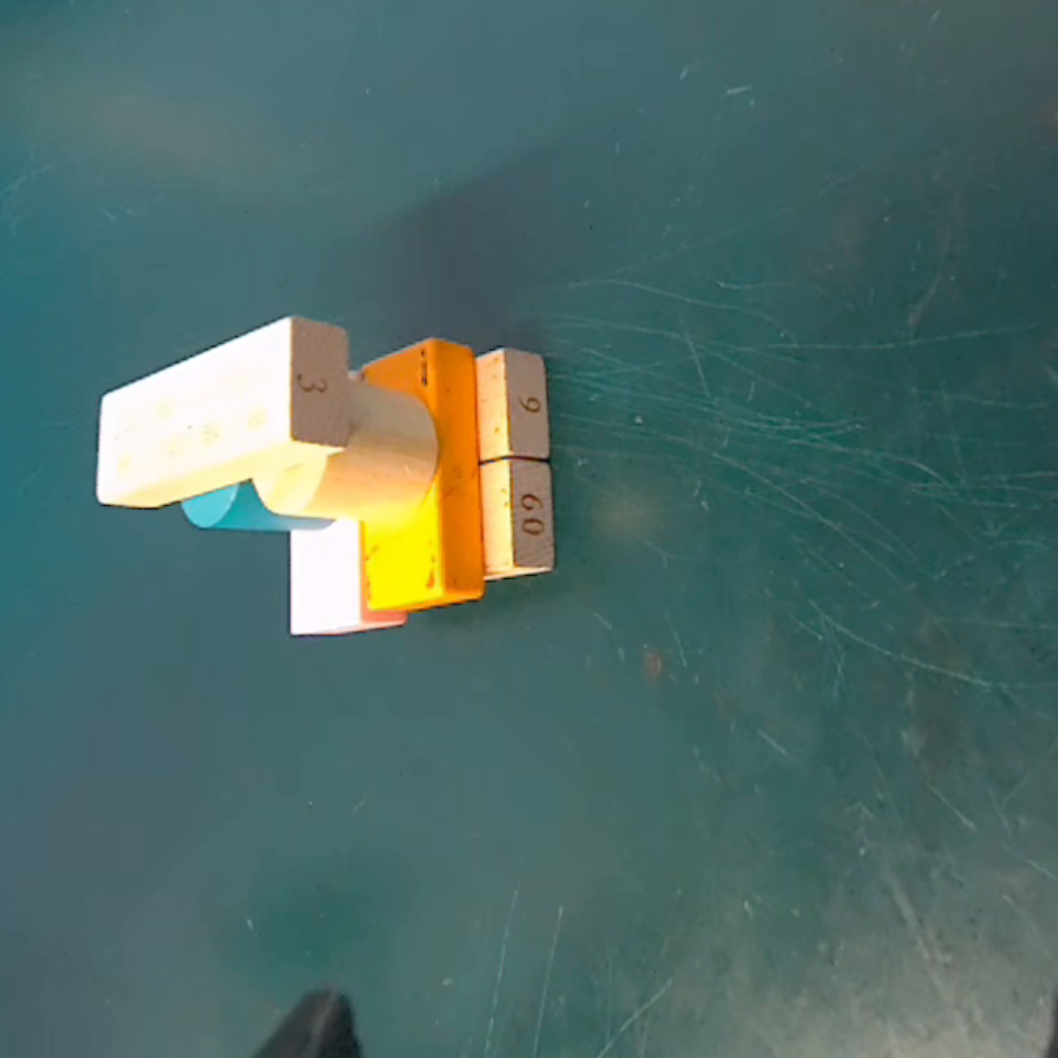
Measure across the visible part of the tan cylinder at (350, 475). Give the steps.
True size ≈ 3.4 cm
Opposite edges: (310, 516), (423, 404)
Size in the image = √((423 − 310)² + (516 − 404)²) = 159 px
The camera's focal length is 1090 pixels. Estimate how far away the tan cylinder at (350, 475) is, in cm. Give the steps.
Distance = focal length × true size / size in the image = 1090 × 3.4 / 159 = 23.3 cm
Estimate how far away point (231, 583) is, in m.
0.353
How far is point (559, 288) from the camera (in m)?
0.273
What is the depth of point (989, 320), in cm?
20.2
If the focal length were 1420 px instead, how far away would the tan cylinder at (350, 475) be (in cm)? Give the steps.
Distance = focal length × true size / size in the image = 1420 × 3.4 / 159 = 30.4 cm
